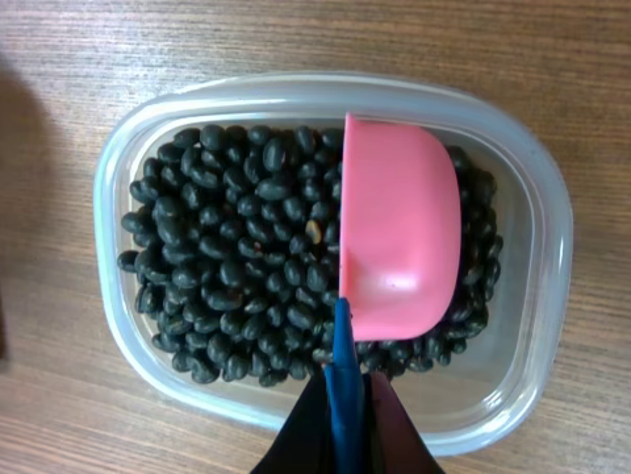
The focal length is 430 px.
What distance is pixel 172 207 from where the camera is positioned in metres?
0.155

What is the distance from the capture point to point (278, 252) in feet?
0.503

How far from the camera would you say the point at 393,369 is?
163 mm

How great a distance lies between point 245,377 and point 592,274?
0.499 feet

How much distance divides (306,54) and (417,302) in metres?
0.130

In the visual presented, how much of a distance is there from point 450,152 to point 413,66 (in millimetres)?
65

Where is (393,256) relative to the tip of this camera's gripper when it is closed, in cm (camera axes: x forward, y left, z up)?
(2.5, -1.5, 2.9)

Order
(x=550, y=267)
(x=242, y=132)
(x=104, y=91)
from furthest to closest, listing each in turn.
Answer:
(x=104, y=91), (x=242, y=132), (x=550, y=267)

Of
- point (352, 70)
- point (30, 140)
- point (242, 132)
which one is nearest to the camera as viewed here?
point (242, 132)

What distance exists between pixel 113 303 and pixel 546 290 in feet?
0.496

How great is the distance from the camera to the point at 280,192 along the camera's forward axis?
0.480ft

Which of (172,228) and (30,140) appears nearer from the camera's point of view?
(172,228)

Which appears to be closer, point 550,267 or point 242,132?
point 550,267

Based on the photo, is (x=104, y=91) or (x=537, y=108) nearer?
(x=537, y=108)

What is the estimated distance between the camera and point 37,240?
275 mm

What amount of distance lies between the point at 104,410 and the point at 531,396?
270mm

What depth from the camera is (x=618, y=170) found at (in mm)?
164

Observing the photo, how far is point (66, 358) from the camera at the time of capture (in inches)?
11.46

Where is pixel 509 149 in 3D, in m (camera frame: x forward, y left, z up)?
(0.113, -0.053, 0.024)

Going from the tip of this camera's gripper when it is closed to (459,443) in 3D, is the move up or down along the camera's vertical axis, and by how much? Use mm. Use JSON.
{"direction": "down", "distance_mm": 32}

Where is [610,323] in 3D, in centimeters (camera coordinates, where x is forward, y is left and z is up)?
(17.7, -13.1, -3.8)

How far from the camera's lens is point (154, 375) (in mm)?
168

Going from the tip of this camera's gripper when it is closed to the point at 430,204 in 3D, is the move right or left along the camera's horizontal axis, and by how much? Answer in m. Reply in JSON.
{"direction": "right", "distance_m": 0.026}

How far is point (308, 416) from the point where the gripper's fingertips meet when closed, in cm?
2.6

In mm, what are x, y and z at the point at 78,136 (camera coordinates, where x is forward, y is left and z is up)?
(248, 132, 56)

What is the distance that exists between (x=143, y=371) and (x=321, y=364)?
69 mm

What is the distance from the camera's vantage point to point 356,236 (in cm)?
11.9
